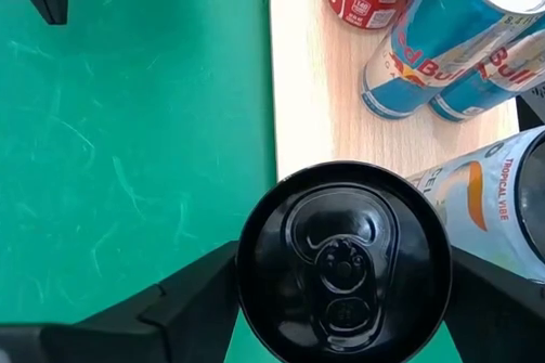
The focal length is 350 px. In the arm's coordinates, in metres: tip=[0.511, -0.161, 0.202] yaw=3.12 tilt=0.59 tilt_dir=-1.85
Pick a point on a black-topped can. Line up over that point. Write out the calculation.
Black-topped can: at (342, 266)
Where the gripper would land: (340, 256)
Gap right in the image ≈ -0.005 m
Gap up in the image ≈ -0.003 m
Image right, in the arm's axes = (cos(yaw), sin(yaw)) = (cos(3.12), sin(3.12)) = (-1.000, 0.022)
Image up, in the arm's axes = (-sin(yaw), cos(yaw)) = (-0.022, -1.000)
Move = gap right * image right + gap up * image up = -0.005 * (-1.000, 0.022) + (-0.003) * (-0.022, -1.000) = (0.005, 0.003) m
Goal = tip + move = (0.511, -0.161) + (0.005, 0.003) = (0.516, -0.158) m
Distance to move = sqrt(0.005^2 + 0.003^2) = 0.006 m
Lined up already (within 0.02 m)? 0.006 < 0.02, so yes
